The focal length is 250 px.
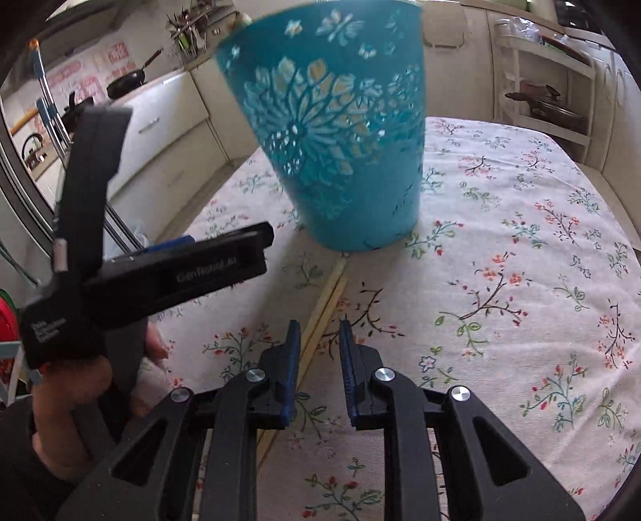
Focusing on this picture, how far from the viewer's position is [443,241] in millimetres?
164

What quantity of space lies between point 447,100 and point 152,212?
1.410 metres

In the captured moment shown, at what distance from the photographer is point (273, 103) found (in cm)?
9.6

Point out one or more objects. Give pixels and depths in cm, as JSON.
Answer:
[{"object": "bin", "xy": [341, 132], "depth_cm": 10.4}]

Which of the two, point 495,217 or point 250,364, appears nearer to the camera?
point 250,364

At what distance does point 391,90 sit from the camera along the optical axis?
90 mm

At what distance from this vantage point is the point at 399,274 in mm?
156

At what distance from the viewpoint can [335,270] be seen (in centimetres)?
17.2

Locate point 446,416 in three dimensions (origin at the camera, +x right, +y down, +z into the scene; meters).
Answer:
(0.041, 0.048, 0.062)

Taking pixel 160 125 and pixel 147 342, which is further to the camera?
pixel 160 125

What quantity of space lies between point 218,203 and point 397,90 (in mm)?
246

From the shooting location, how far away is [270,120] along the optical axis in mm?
107

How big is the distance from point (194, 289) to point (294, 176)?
87 mm

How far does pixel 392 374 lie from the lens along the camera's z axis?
77mm

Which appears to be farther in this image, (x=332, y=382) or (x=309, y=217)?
(x=309, y=217)

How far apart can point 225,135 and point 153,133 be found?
474 millimetres

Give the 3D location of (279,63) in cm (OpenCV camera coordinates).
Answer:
(-1.7, -8.6, 7.6)

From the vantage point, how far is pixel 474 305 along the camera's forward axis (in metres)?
0.127
